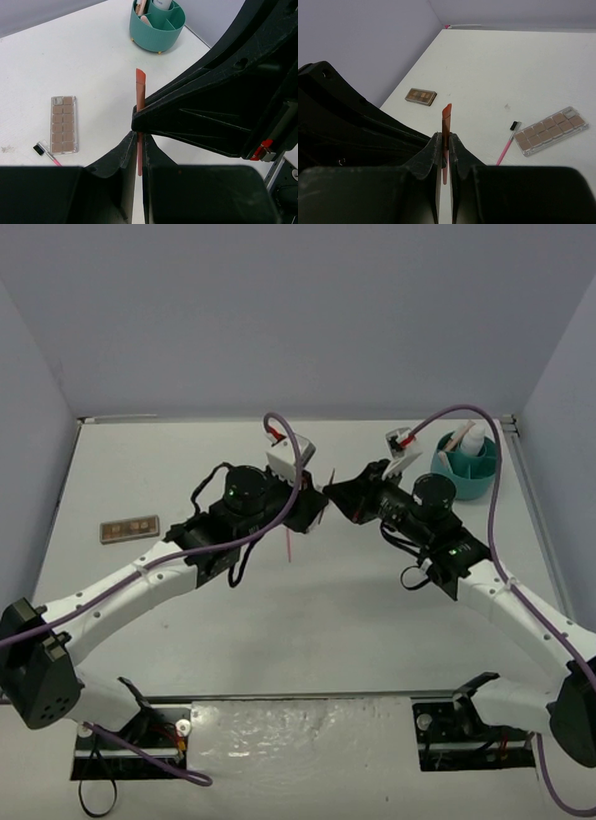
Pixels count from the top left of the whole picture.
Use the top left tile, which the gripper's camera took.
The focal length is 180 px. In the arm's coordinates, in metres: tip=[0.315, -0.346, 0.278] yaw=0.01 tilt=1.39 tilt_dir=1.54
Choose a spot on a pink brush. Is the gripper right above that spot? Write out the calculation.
Pink brush: pixel (46, 154)
Where the gripper would land: (140, 135)
Gap right in the image ≈ -0.136 m
Gap up in the image ≈ 0.045 m, ignoring height (the point only appears below the landing spot because of the viewpoint)
Image right, in the arm's axes = (cos(yaw), sin(yaw)) = (cos(0.01), sin(0.01)) = (1.000, 0.010)
Image up, in the arm's axes = (-sin(yaw), cos(yaw)) = (-0.010, 1.000)
Move = gap right × image right + gap up × image up = -0.136 × (1.000, 0.010) + 0.045 × (-0.010, 1.000) = (-0.136, 0.044) m
New position = tip + move = (0.315, -0.346) + (-0.136, 0.044) = (0.179, -0.302) m
Distance to move = √((-0.136)² + 0.044²) = 0.143 m
Lined up (within 0.02 m)? 0.143 ≥ 0.02, so no
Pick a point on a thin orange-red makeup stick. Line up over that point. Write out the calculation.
Thin orange-red makeup stick: pixel (139, 93)
Where the gripper would land: (140, 135)
Gap right in the image ≈ -0.009 m
Gap up in the image ≈ 0.016 m
Image right, in the arm's axes = (cos(yaw), sin(yaw)) = (cos(0.01), sin(0.01)) = (1.000, 0.010)
Image up, in the arm's axes = (-sin(yaw), cos(yaw)) = (-0.010, 1.000)
Move = gap right × image right + gap up × image up = -0.009 × (1.000, 0.010) + 0.016 × (-0.010, 1.000) = (-0.009, 0.016) m
New position = tip + move = (0.315, -0.346) + (-0.009, 0.016) = (0.306, -0.330) m
Distance to move = √((-0.009)² + 0.016²) = 0.018 m
Lined up to begin with (within 0.02 m)? 0.018 < 0.02, so yes
